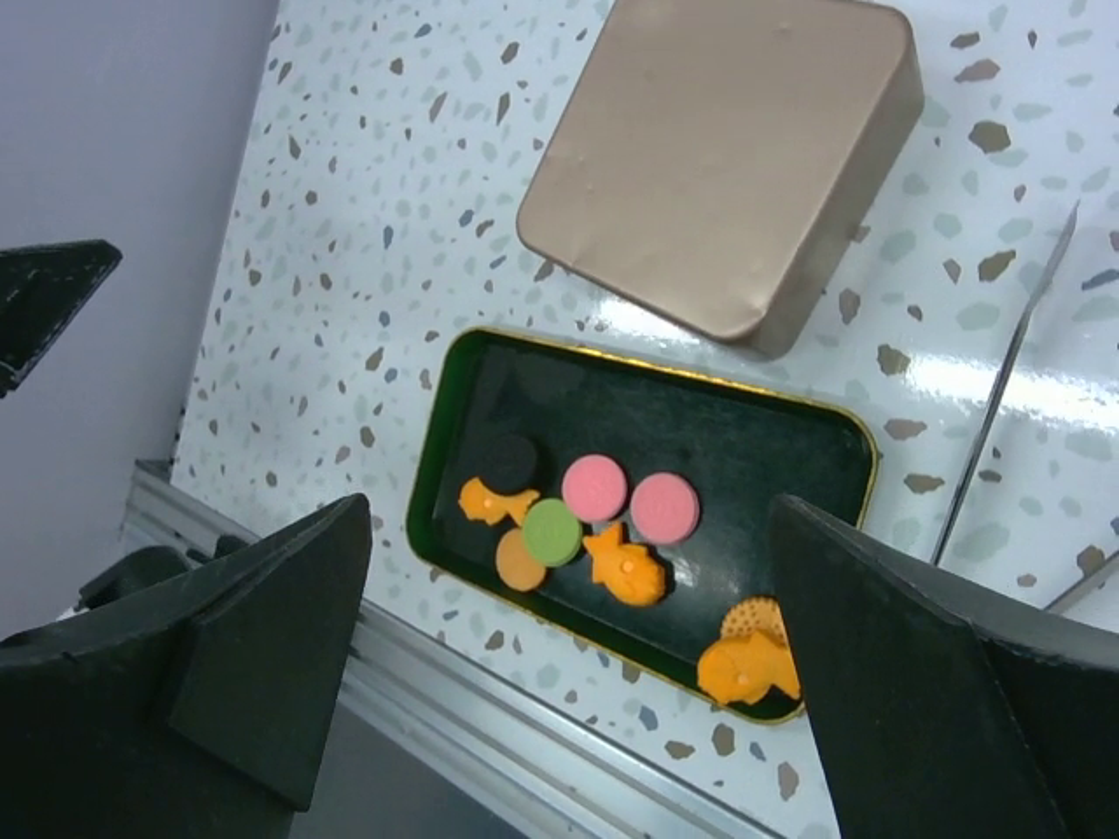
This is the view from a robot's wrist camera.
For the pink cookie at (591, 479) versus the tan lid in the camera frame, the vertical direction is down.
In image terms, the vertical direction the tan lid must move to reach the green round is down.
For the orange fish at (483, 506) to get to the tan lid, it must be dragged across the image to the right.
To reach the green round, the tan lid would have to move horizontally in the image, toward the left.
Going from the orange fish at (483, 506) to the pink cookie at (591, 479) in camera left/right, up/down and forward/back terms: 7.6 centimetres to the right, 2.2 centimetres up and 3.9 centimetres back.
